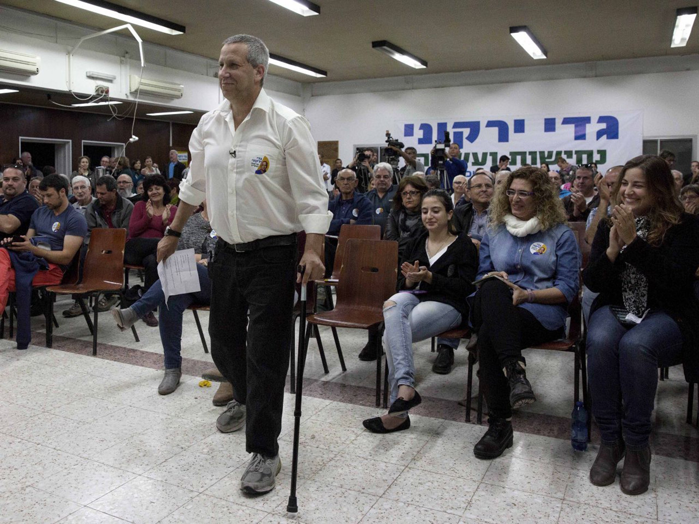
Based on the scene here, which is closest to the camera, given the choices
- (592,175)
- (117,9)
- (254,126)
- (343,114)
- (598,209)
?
(254,126)

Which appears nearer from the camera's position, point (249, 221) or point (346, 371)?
point (249, 221)

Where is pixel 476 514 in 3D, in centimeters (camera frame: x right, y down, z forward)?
(41, 82, 188)

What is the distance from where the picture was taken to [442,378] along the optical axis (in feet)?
10.8

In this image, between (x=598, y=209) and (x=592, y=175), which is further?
(x=592, y=175)

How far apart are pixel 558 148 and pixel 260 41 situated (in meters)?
9.87

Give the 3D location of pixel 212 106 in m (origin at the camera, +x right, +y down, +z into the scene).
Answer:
(-2.61, -2.96, 11.05)

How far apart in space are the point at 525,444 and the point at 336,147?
439 inches

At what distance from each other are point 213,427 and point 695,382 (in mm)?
1966

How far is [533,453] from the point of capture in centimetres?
234

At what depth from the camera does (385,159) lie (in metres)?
11.8

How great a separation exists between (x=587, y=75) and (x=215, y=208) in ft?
33.9

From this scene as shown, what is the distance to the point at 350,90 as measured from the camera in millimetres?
12711

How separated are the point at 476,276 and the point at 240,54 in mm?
1580

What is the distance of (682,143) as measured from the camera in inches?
400

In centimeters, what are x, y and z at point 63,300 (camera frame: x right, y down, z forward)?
(-273, 36, 556)

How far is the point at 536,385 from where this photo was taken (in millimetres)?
3195

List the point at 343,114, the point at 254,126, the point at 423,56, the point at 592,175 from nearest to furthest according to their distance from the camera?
the point at 254,126 < the point at 592,175 < the point at 423,56 < the point at 343,114

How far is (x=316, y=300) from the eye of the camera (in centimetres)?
409

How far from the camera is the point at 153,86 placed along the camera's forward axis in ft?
31.0

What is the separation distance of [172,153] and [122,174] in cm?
413

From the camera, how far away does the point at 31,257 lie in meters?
3.96

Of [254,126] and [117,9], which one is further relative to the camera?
[117,9]
